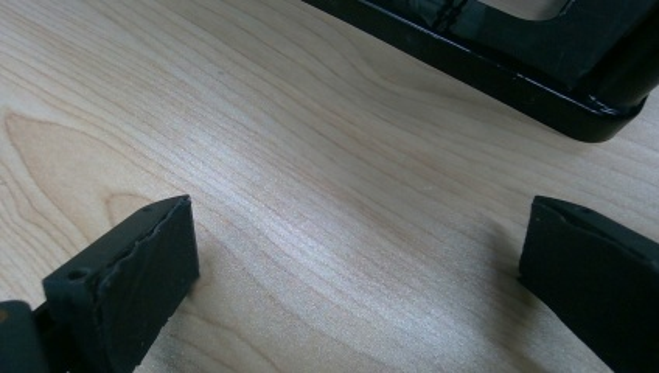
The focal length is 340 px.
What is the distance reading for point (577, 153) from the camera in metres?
0.113

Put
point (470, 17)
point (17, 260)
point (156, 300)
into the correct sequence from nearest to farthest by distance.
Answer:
point (156, 300) → point (17, 260) → point (470, 17)

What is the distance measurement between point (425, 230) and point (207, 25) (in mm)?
120

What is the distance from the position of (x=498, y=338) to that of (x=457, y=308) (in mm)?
12

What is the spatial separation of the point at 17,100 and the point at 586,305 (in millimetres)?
184

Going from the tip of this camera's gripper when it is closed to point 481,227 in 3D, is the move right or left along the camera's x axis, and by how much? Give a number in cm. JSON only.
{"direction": "right", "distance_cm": 3.7}

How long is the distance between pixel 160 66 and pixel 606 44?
6.00 inches

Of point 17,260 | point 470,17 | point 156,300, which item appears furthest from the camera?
point 470,17

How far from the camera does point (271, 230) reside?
10.1 centimetres

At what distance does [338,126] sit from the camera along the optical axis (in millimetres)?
118

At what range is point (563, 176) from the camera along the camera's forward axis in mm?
109

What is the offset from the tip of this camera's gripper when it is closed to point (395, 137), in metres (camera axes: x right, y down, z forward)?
(0.014, -0.025, 0.003)

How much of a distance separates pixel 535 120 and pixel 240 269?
0.366 feet

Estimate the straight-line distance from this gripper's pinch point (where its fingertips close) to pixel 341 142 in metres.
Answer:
0.024

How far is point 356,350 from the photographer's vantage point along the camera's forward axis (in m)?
0.086

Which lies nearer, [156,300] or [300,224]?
[156,300]

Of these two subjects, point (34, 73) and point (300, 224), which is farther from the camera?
point (34, 73)

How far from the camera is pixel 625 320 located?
6.3cm

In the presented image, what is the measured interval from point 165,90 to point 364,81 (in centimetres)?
7.4

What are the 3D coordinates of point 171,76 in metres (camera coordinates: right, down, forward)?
(-0.059, -0.042, 0.127)

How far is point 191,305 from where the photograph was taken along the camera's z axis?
0.091m

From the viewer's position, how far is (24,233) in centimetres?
9.9

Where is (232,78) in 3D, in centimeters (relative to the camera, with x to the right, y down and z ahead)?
(-3.6, -4.1, 12.7)

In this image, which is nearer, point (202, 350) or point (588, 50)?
point (202, 350)

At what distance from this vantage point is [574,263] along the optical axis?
0.072m

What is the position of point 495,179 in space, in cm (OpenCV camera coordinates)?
(5.4, -0.3, 10.9)

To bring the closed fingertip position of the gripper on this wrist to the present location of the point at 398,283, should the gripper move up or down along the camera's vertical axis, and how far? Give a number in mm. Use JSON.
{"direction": "down", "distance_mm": 19}
